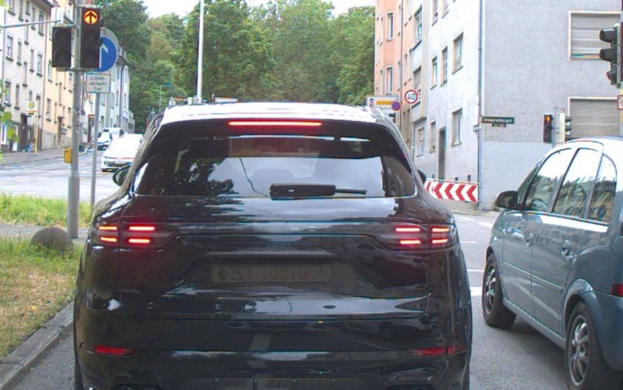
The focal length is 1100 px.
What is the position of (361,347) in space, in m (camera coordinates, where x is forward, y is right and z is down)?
(4.85, 0.22, 0.63)

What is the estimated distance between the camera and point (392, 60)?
6446 cm

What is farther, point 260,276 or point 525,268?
point 525,268

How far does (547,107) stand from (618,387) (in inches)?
1203

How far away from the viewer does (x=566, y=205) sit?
7814mm

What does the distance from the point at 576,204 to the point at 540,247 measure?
17.3 inches

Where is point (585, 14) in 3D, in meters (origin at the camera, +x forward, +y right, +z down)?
(36.37, 9.07, -5.68)

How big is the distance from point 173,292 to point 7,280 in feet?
17.2

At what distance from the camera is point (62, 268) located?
1099 cm

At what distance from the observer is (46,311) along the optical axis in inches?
347

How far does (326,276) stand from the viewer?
4.88 m

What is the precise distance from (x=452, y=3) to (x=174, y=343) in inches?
1576

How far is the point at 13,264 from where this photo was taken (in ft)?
34.5

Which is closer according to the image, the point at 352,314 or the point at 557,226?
the point at 352,314

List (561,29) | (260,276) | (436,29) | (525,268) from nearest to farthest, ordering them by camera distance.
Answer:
(260,276)
(525,268)
(561,29)
(436,29)

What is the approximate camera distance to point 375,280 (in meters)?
4.91

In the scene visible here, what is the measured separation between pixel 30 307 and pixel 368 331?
466 cm

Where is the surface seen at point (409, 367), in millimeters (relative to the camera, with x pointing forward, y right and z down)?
(4927, 433, 723)

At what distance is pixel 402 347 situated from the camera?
15.9ft

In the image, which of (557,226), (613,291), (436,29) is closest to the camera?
(613,291)

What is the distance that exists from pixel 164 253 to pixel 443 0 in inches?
1668

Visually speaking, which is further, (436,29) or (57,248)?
(436,29)

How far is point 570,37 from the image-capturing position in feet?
119
